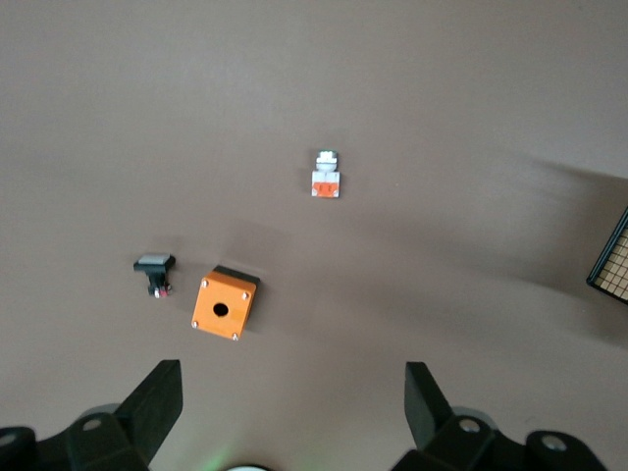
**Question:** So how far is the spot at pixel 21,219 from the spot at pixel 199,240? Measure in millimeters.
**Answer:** 279 millimeters

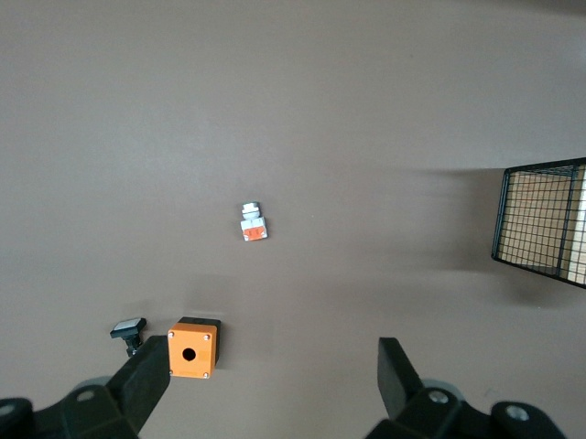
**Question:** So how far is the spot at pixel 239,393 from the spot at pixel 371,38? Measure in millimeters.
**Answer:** 657 millimeters

